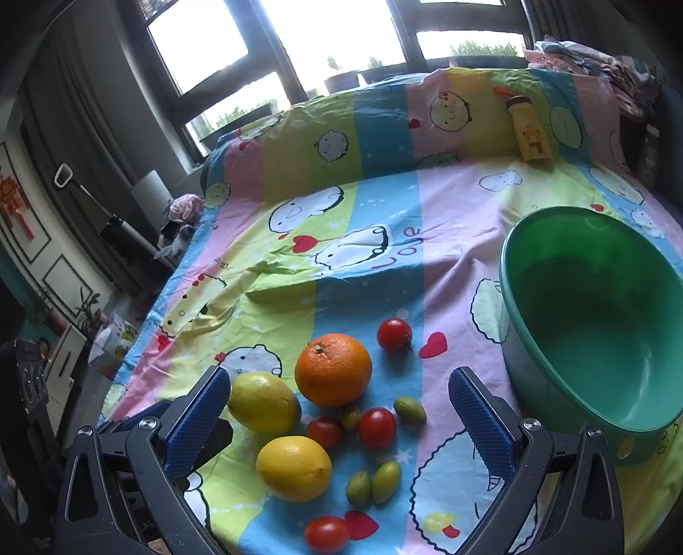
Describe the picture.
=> A gripper's two jaws reach over a colorful cartoon-print cloth with assorted fruit and a green tub on it, with bright windows behind.
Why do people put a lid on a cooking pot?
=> To keep heat in
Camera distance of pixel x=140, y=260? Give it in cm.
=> 112.5 centimeters
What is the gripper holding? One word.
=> Nothing
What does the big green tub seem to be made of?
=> Plastic
